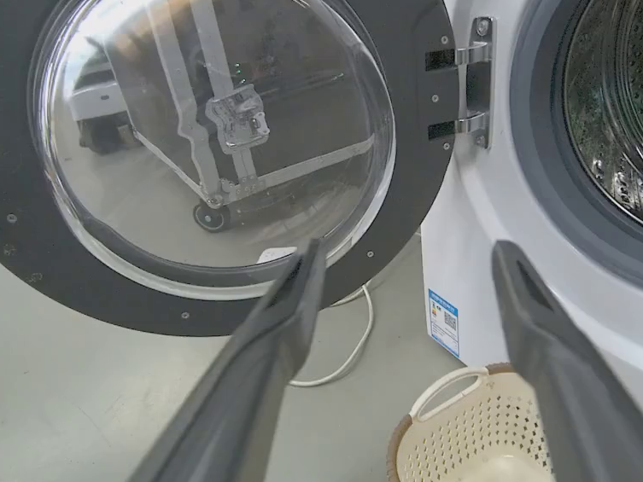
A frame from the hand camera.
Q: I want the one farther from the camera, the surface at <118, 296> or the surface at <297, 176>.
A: the surface at <118, 296>
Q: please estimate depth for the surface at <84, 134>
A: about 0.356 meters
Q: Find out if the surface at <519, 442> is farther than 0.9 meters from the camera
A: no
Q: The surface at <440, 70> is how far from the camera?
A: about 0.405 meters
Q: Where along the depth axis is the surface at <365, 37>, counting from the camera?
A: about 0.369 meters
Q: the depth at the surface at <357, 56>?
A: about 0.327 meters
